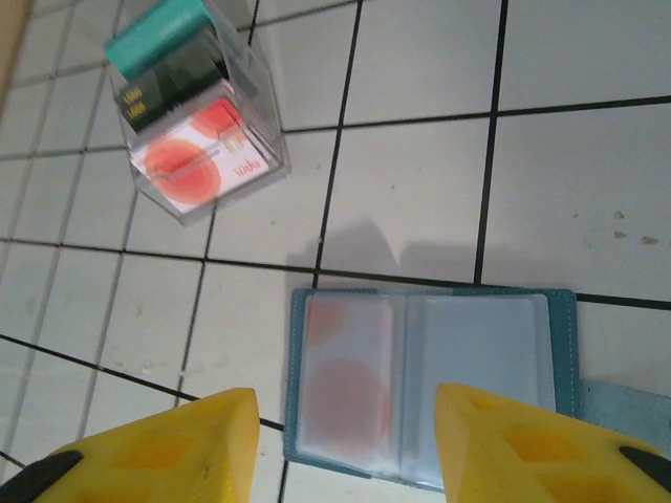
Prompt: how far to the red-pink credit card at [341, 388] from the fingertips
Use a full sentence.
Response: Measured at the fingertips, my distance to the red-pink credit card at [341, 388] is 14.9 cm.

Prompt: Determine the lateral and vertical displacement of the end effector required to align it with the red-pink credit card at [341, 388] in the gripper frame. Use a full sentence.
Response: The sideways and vertical offset from the gripper's axis to the red-pink credit card at [341, 388] is 0.1 cm to the right and 10.0 cm down.

